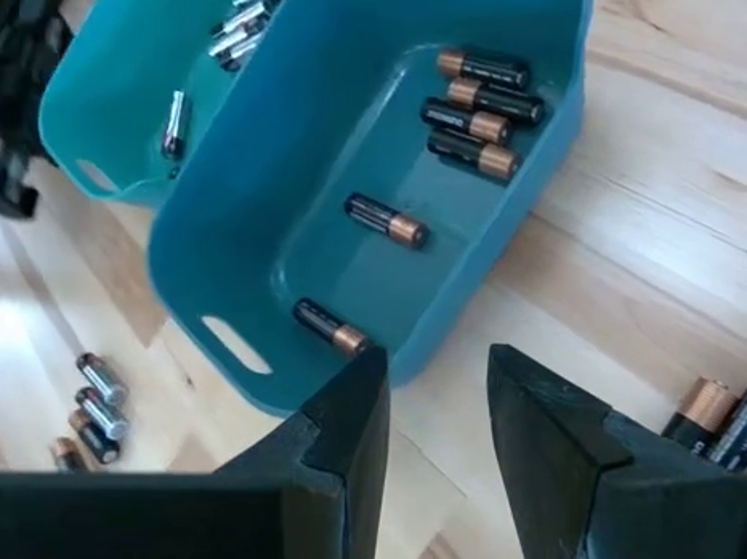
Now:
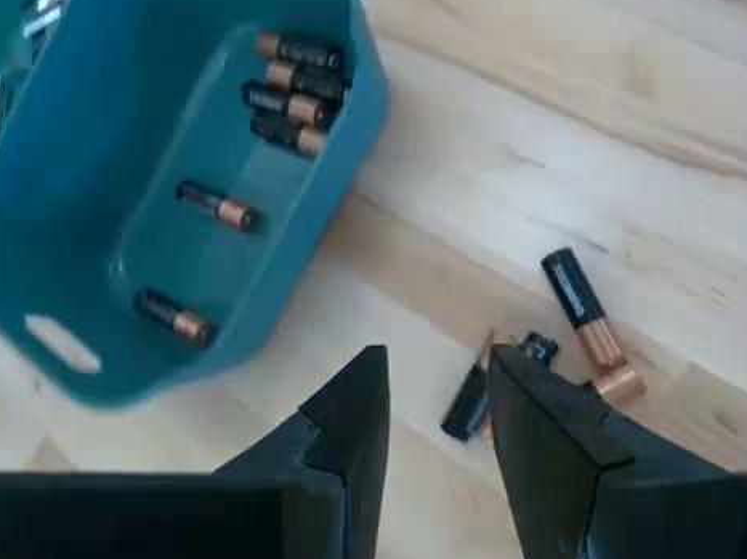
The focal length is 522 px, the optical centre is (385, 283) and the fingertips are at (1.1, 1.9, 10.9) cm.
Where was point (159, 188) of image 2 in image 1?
[326, 200]
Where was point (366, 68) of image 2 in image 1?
[578, 84]
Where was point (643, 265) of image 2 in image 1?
out of view
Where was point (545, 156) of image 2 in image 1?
out of view
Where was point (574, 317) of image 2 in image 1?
out of view
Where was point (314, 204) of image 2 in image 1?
[504, 223]
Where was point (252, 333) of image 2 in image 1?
[422, 354]
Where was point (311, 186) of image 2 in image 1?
[506, 204]
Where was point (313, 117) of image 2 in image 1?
[497, 135]
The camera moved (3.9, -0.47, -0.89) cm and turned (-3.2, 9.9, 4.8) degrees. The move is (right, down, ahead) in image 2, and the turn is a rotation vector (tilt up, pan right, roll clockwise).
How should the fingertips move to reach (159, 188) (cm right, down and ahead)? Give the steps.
In image 1: (326, 200)
Lens distortion: small
Corrected for the turn = (326, 200) rotated by (3.2, -9.9, -4.8) degrees = (222, 176)
Shift in x = 222 - 159 = 63 px
Pixels from centre = 222 - 385 = -163 px
Depth = (focal length * move right - pixels from centre * move ahead) / shift = (522 * 3.9 - (-163) * (-0.89)) / 63 = (2035.8 - 145.07) / 63 = 1890.73 / 63 = 30.0 cm
Right of the camera: about -13.1 cm
Down from the camera: about -5.6 cm
From the fingertips = (right, down, depth) - fingertips = (-13.1, -5.6, 30.0) - (1.1, 1.9, 10.9) = (-14.2, -7.5, 19.1) cm
Between the fingers? no
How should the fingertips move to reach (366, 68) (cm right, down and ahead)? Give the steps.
In image 1: (578, 84)
Lens distortion: small
Corrected for the turn = (578, 84) rotated by (3.2, -9.9, -4.8) degrees = (466, 48)
Shift in x = 466 - 366 = 100 px
Pixels from centre = 466 - 385 = 81 px
Depth = (focal length * move right - pixels from centre * move ahead) / shift = (522 * 3.9 - 81 * (-0.89)) / 100 = (2035.8 - (-72.09)) / 100 = 2107.89 / 100 = 21.1 cm
Right of the camera = (x - centre x) * depth / focal length = (366 - 385) * 21.1 / 522 = -0.8 cm
Down from the camera = (y - centre y) * depth / focal length = (68 - 283) * 21.1 / 522 = -8.7 cm
From the fingertips = (right, down, depth) - fingertips = (-0.8, -8.7, 21.1) - (1.1, 1.9, 10.9) = (-1.9, -10.6, 10.2) cm
Between the fingers? no
